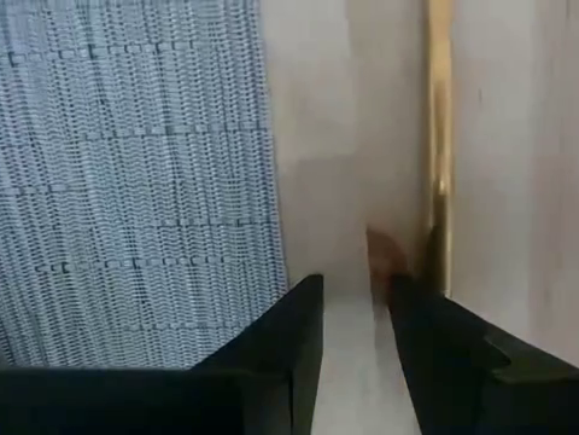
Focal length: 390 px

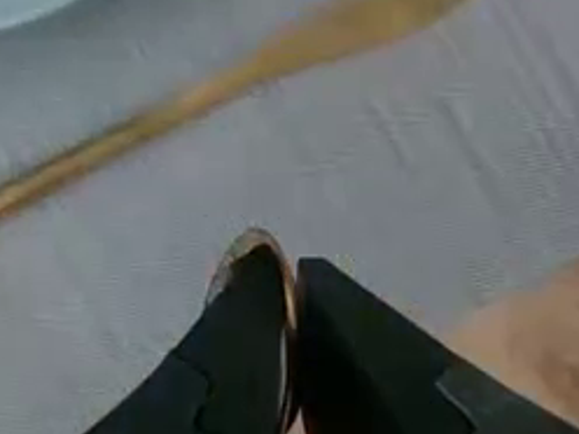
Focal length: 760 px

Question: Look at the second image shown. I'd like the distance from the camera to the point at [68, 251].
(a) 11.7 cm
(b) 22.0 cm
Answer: (b) 22.0 cm

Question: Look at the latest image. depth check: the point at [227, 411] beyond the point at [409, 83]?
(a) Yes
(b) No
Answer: (b) No

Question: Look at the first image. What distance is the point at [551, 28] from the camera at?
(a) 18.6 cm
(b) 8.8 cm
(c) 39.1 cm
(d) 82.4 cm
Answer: (b) 8.8 cm

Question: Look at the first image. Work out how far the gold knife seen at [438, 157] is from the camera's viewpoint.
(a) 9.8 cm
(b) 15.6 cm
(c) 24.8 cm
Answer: (a) 9.8 cm

